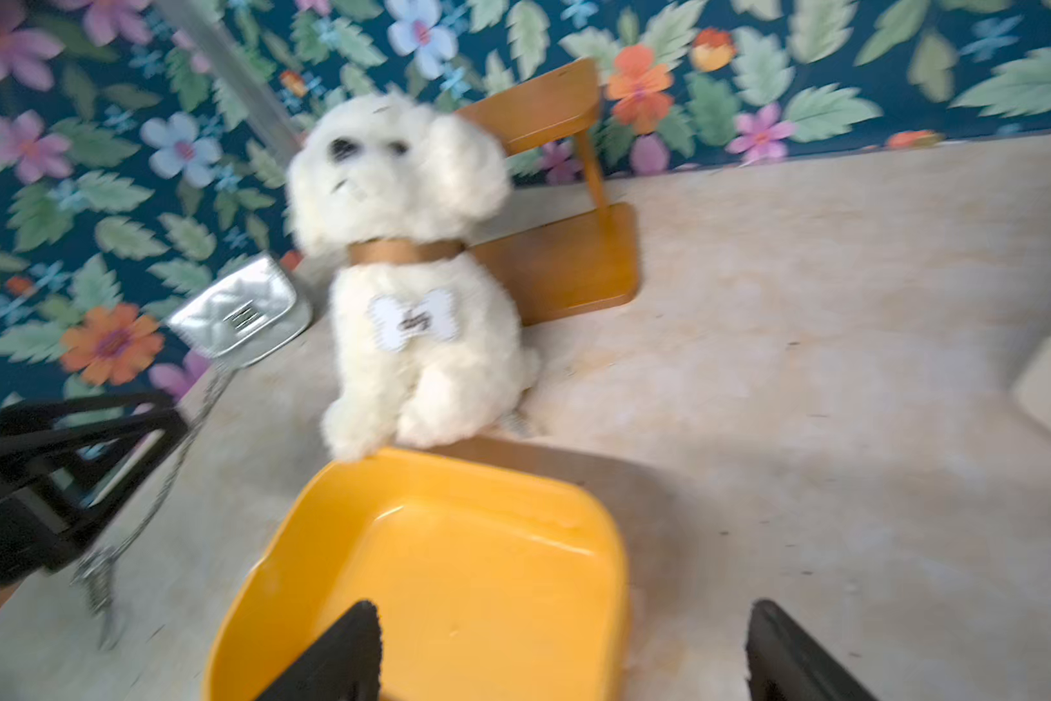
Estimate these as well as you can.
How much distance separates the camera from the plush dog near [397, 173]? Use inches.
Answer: Close to 10.7 inches.
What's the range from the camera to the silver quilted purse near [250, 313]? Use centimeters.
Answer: Maybe 54.3 centimeters.
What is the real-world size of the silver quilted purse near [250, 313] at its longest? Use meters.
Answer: It measures roughly 0.143 meters.
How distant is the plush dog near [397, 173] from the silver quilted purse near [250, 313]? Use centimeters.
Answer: I'd say 38.6 centimeters.
